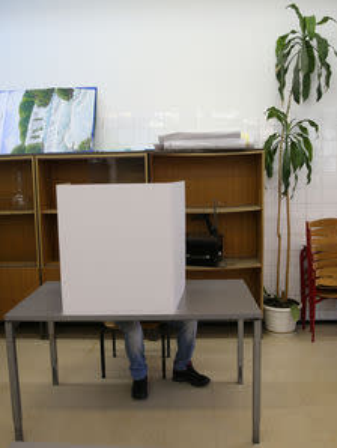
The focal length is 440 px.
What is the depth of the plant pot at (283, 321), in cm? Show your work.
Edges: (264, 318), (298, 318)
Real size ~ 28.8 cm
Apparent size = 298 - 264 = 34 px
Depth = focal length * real size / apparent size = 440 * 28.8 / 34 = 372.7 cm
